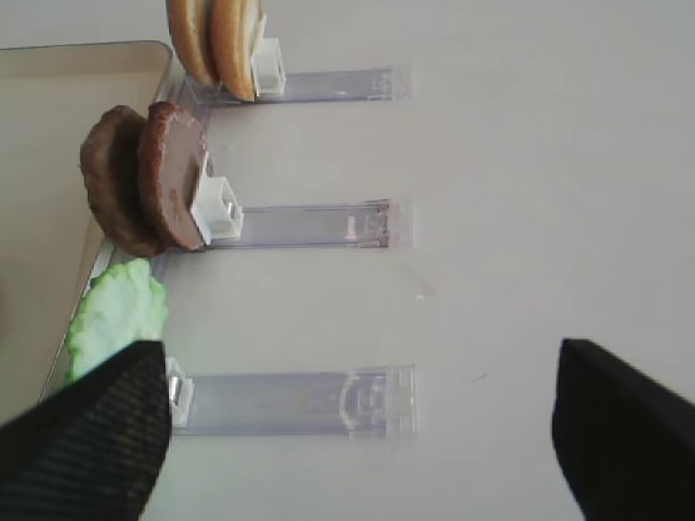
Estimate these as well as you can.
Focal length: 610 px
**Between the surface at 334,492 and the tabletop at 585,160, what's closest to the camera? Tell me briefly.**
Pretty sure it's the surface at 334,492.

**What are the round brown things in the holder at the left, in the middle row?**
Toy burger patties

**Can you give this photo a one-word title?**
Burger

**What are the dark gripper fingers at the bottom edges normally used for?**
Grasping and picking up objects

